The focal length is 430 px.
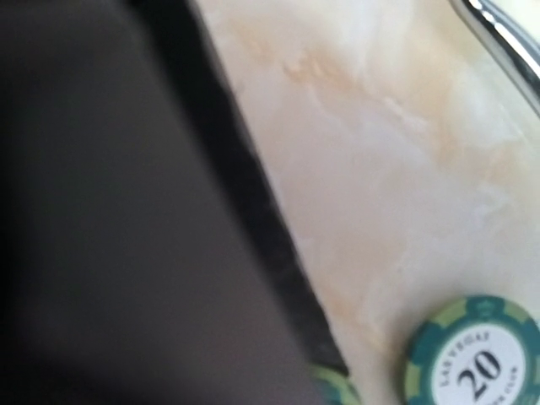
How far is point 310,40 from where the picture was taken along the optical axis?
0.102 m

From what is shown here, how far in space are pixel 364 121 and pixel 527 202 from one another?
0.163 ft

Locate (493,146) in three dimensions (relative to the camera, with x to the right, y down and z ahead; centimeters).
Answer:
(5.9, -1.5, 10.3)

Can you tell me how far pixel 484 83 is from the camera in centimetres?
10.4

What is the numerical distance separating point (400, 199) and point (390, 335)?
0.033m

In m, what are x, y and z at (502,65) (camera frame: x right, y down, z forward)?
(0.063, -0.037, 0.104)

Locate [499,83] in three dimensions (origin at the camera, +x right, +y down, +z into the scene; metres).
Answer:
(0.062, -0.032, 0.104)

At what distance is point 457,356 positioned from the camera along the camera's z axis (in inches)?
3.71

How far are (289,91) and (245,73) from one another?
0.011m

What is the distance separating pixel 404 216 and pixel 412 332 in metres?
0.029

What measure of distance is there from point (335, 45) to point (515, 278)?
0.249 feet

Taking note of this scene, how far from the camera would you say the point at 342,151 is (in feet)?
0.331

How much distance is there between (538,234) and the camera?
10.3 centimetres

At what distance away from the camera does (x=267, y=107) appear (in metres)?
0.100

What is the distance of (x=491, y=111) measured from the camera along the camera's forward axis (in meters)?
0.104

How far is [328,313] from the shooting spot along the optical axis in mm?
99

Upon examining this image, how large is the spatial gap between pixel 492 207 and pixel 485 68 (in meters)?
0.037

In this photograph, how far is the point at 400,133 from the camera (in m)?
0.102
